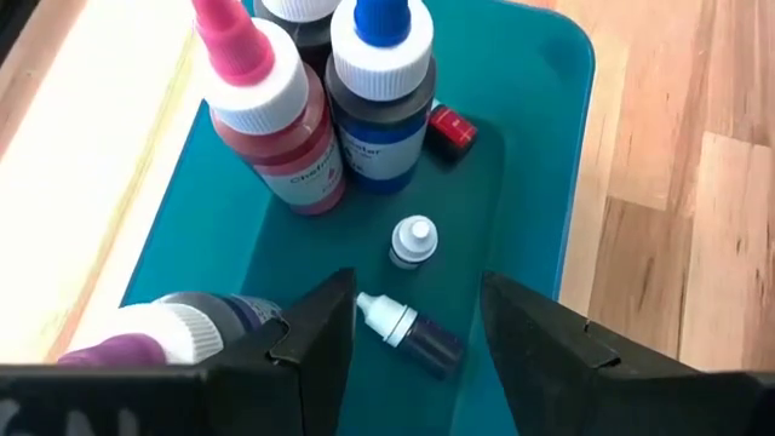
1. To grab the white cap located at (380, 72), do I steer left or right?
Left.
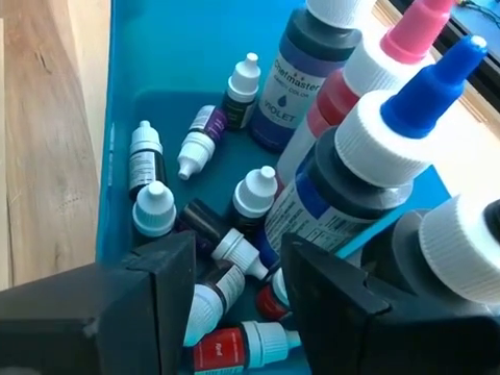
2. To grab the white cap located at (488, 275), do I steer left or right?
Right.
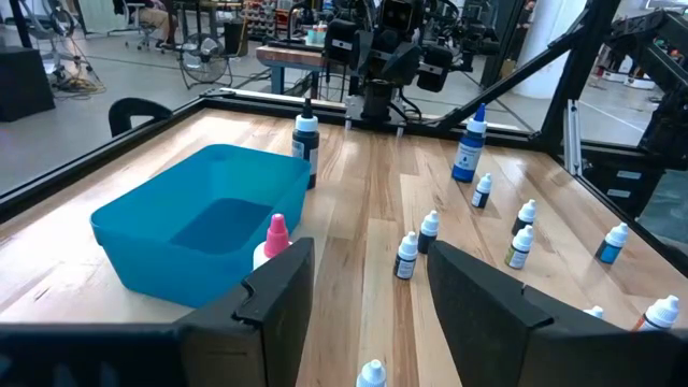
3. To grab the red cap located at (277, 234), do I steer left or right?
Left.
